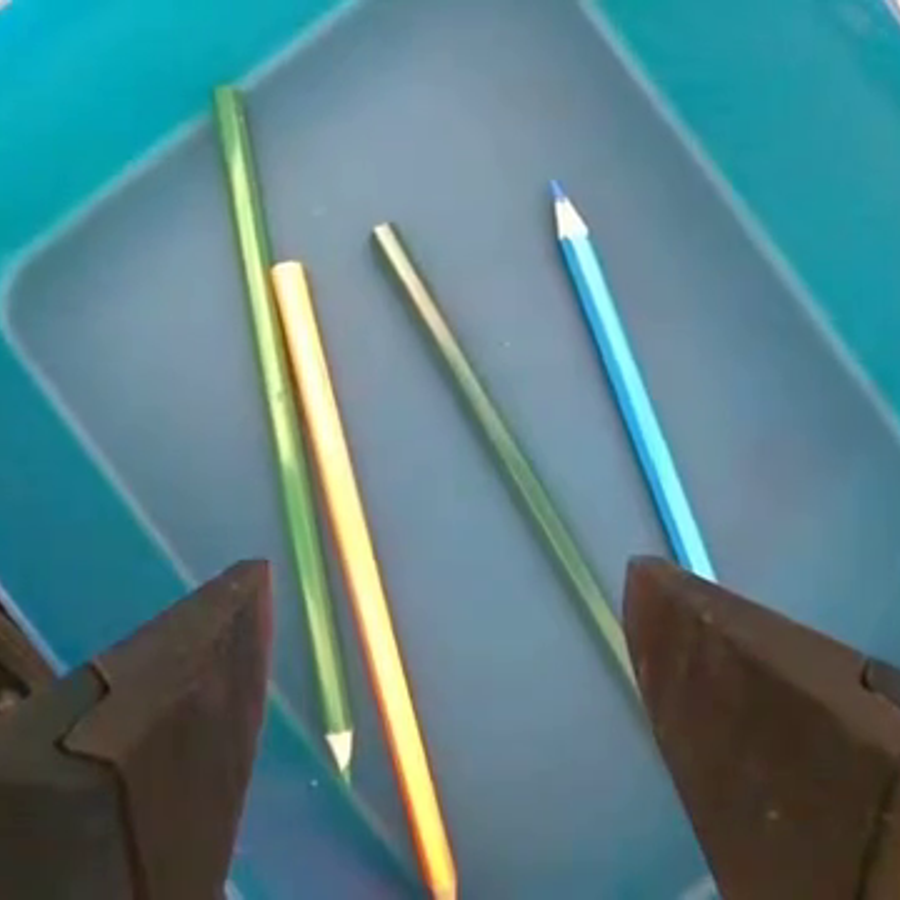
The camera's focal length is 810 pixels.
**Question:** How distant is the blue stick from the gripper fingertips in mm? A rough figure will do. Answer in JSON.
**Answer:** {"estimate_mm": 120}

**Question:** Please give the three-axis offset from the jaws to the orange pencil. Answer in mm. A rough figure will do. Answer in JSON. Positive means right and up and forward.
**Answer:** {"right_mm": -32, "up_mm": 24, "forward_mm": 106}

